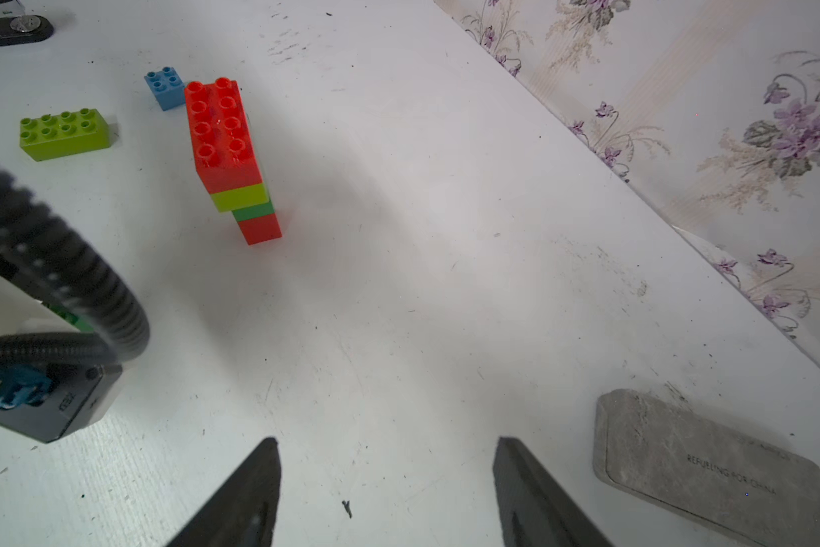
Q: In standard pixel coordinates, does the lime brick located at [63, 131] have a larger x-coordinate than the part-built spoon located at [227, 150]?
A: no
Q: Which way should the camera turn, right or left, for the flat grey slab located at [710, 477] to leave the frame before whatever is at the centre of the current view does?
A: left
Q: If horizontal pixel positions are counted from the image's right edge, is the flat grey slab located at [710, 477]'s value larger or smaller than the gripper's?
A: smaller
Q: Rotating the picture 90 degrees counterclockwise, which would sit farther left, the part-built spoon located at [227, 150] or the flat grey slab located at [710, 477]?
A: the part-built spoon
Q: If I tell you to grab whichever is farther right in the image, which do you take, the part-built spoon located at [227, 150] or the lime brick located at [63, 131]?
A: the part-built spoon
